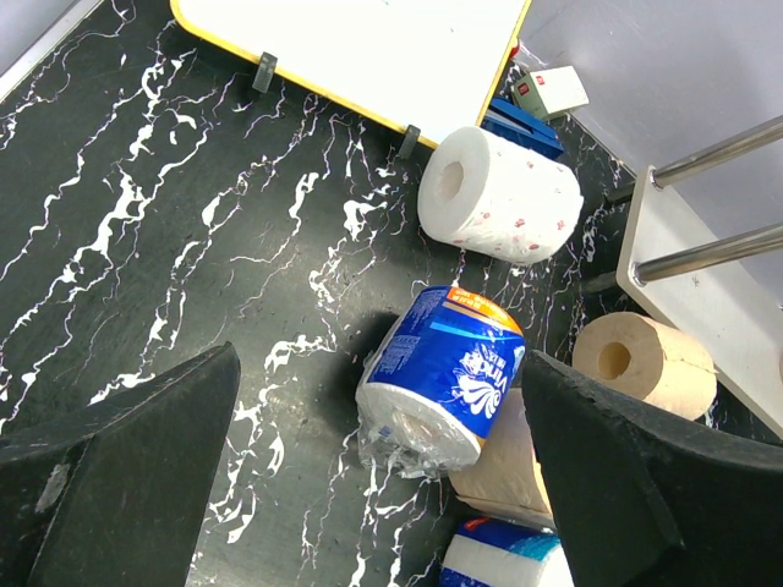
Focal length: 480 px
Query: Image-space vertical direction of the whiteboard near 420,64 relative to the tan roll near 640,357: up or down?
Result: up
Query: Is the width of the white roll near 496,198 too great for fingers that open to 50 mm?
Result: yes
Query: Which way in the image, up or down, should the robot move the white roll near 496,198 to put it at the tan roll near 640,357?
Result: down
